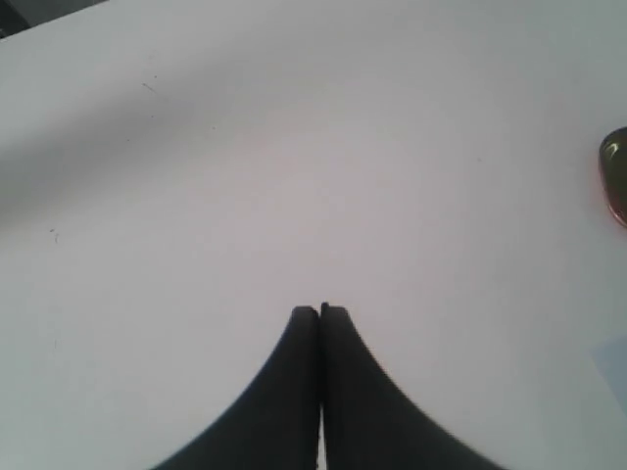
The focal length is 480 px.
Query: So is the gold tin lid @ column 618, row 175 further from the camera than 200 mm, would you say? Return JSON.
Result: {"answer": true}
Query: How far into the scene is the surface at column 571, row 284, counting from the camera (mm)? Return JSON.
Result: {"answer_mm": 321}
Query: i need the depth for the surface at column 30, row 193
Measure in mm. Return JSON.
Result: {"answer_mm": 475}
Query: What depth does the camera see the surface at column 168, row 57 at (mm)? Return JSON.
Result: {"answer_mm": 524}
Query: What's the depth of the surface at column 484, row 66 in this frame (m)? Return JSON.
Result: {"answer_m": 0.419}
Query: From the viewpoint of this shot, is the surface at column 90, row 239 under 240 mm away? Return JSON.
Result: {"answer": false}
